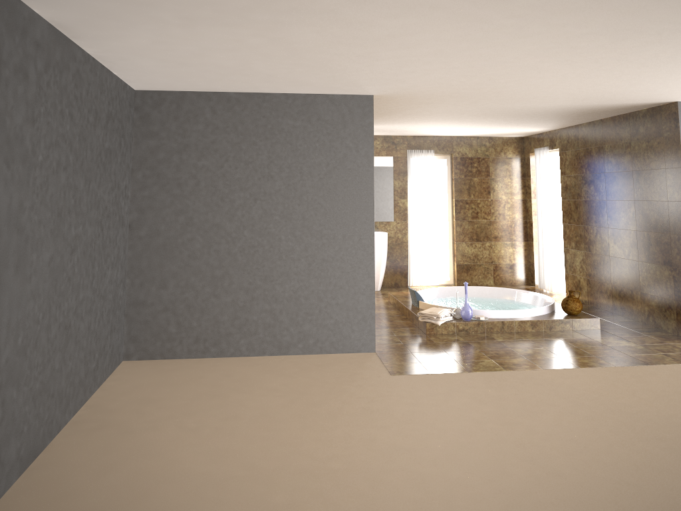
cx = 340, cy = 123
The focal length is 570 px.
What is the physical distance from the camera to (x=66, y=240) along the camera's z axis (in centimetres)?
373

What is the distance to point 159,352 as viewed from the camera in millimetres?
5269

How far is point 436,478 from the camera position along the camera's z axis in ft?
10.00

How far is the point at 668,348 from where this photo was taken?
5.64 meters

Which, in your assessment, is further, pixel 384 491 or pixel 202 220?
pixel 202 220

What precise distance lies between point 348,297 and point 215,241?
138 centimetres

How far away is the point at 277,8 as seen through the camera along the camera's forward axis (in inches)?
124

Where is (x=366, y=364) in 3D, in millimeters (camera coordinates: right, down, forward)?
(234, 2146, 5119)

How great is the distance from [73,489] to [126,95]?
317cm

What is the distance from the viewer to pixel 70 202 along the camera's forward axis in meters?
3.78

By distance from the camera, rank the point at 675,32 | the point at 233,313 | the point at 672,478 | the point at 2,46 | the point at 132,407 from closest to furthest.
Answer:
1. the point at 2,46
2. the point at 672,478
3. the point at 675,32
4. the point at 132,407
5. the point at 233,313

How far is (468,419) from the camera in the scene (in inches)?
152

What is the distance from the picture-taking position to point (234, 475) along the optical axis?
3.08 m

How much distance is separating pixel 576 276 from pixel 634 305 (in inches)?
51.2

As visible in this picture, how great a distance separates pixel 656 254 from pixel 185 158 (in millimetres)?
5298

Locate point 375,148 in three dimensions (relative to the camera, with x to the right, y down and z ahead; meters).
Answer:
(0.59, 0.43, 9.64)

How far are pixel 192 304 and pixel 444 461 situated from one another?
2.89 m

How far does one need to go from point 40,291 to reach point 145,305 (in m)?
2.12

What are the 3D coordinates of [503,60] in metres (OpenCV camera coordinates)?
(1.23, -0.47, 4.35)

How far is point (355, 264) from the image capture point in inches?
220

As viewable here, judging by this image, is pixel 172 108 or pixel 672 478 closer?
pixel 672 478

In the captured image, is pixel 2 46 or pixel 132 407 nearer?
pixel 2 46

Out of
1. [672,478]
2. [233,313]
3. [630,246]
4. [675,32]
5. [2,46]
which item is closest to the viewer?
[2,46]
